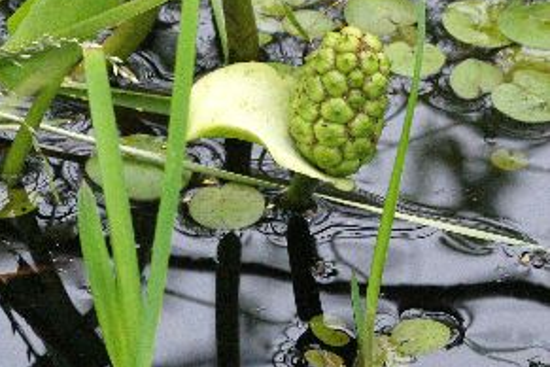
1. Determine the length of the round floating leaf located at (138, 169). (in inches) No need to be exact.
1 in
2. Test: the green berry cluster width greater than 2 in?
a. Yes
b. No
b.
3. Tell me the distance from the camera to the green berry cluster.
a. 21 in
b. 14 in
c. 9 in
a.
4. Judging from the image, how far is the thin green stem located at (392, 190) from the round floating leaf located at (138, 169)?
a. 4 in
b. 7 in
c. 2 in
a.
